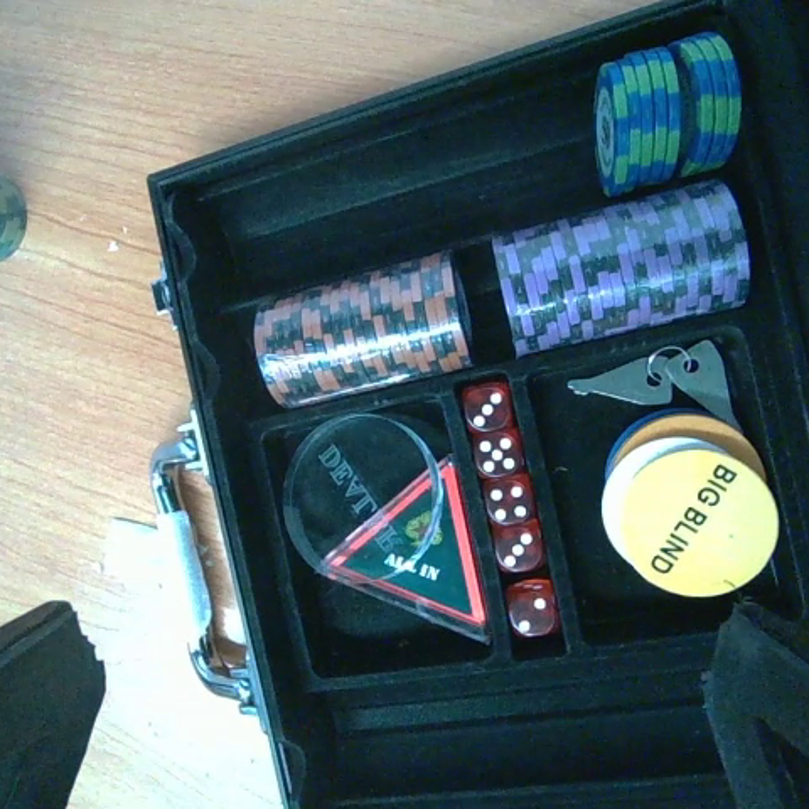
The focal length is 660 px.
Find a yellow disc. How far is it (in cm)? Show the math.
Position in the image: (700, 513)
Edge pixels: (622, 523), (777, 523)
Span in pixels = 777 - 622 = 155 px
True span ≈ 4.6 cm
Depth = focal length * true span / span in pixels = 660 * 4.6 / 155 = 19.6 cm
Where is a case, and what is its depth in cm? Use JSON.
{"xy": [385, 708], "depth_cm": 25.5}
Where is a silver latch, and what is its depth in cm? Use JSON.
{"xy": [228, 681], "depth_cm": 25.7}
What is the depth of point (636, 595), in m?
0.228
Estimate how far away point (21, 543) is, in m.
0.300
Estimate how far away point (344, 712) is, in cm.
25.8
